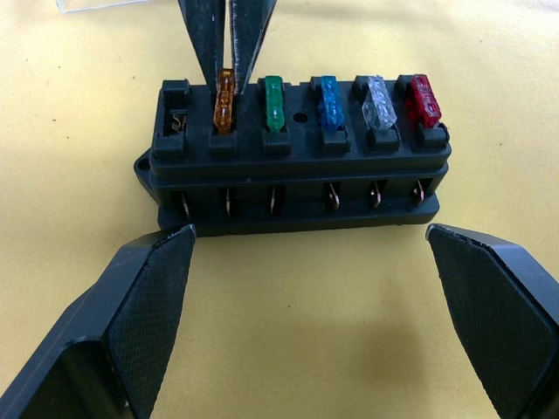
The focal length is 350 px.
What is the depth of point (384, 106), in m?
0.10
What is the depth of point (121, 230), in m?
0.12
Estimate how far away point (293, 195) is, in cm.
10.9
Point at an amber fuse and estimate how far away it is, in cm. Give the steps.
Location: (223, 111)
Opposite edges: (221, 134), (227, 68)
Size in pixels = √((227 - 221)² + (134 - 68)²) = 66 px
Actual size ≈ 2.0 cm
Depth = focal length · actual size / size in pixels = 350 · 2.0 / 66 = 10.6 cm
